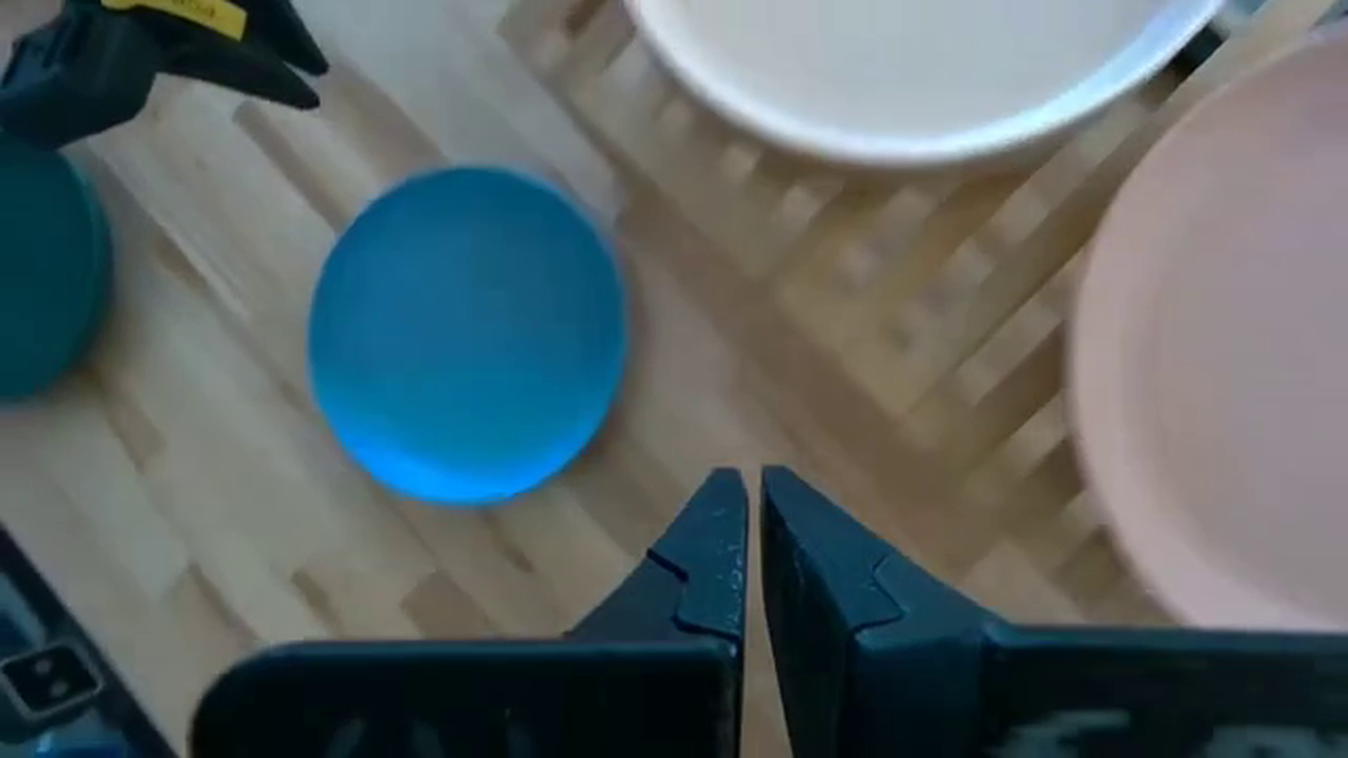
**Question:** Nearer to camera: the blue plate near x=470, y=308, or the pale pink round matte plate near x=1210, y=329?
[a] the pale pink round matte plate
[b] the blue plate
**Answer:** a

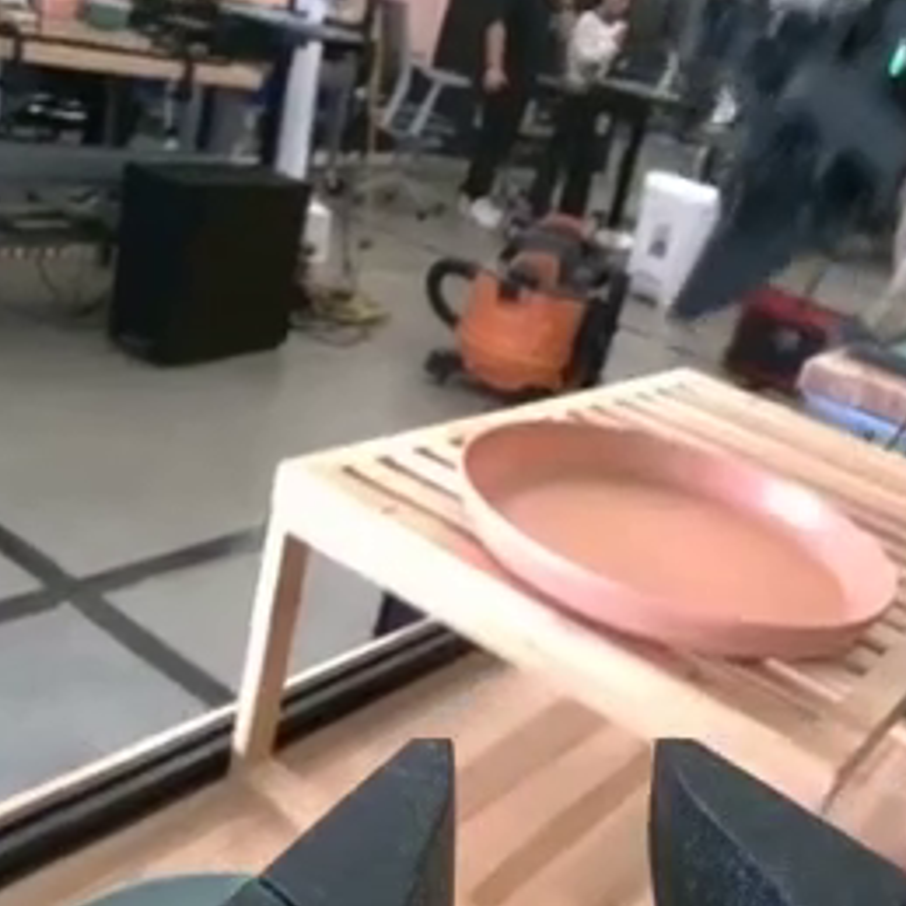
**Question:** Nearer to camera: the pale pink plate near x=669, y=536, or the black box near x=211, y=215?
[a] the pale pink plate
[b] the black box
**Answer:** a

